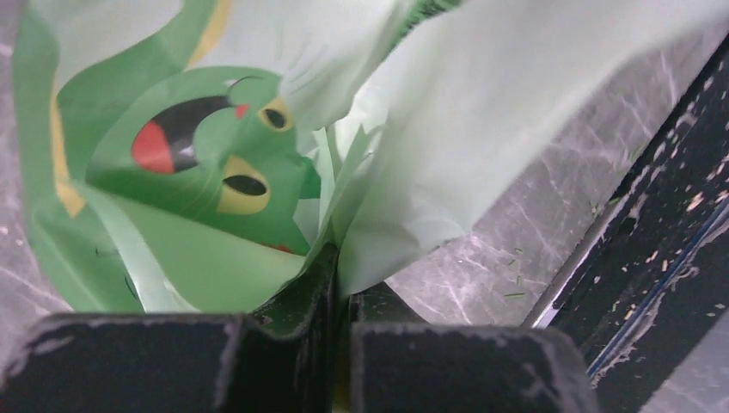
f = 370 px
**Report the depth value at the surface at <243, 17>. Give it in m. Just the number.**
0.188

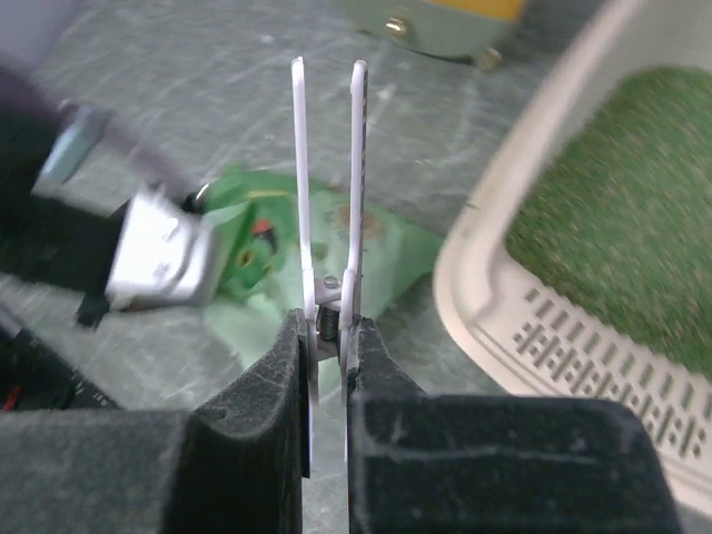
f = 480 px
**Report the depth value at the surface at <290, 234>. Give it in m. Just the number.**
0.394

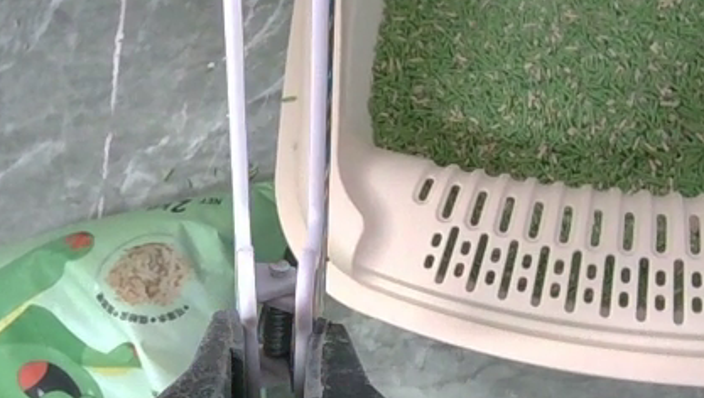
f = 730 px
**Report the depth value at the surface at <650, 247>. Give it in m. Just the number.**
0.292

